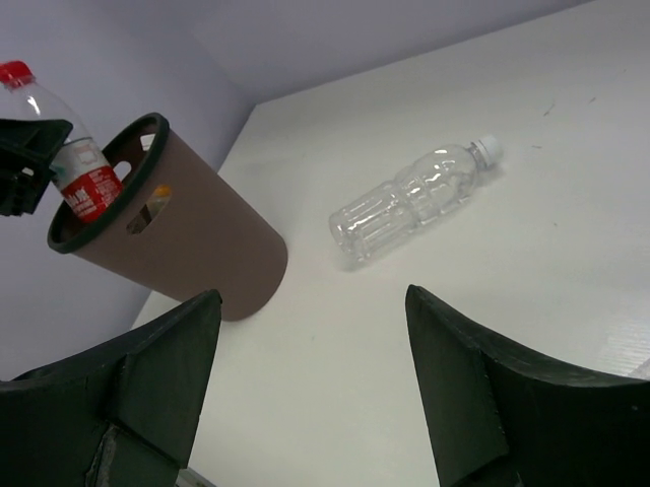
Looking down the gripper's axis, the fingertips are behind the bin at (x=206, y=240) by 9.0 inches.
Along the gripper's pointing direction, the red-capped bottle at (x=88, y=185) lies ahead of the fingertips by 9.9 inches.
To grasp the red-capped bottle at (x=88, y=185), the jaws have to slide left.
The left/right gap between the gripper fingers and the bin at (x=206, y=240) measures 5.3 inches left.
